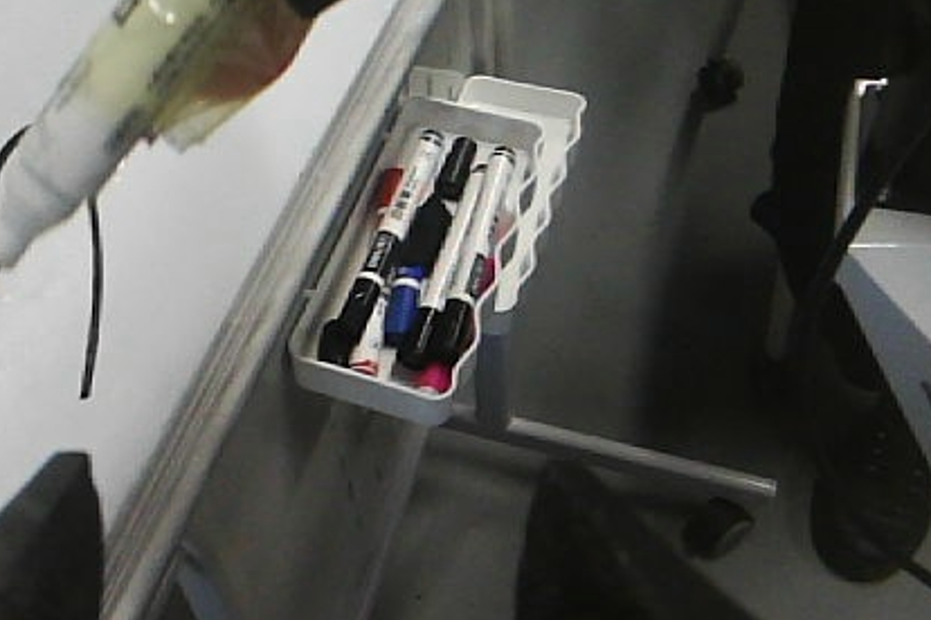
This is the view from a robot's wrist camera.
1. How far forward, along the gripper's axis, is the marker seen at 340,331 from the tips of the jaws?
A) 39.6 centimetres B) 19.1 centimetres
A
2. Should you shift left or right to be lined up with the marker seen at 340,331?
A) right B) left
A
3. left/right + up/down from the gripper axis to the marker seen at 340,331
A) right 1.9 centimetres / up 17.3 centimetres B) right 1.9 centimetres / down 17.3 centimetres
B
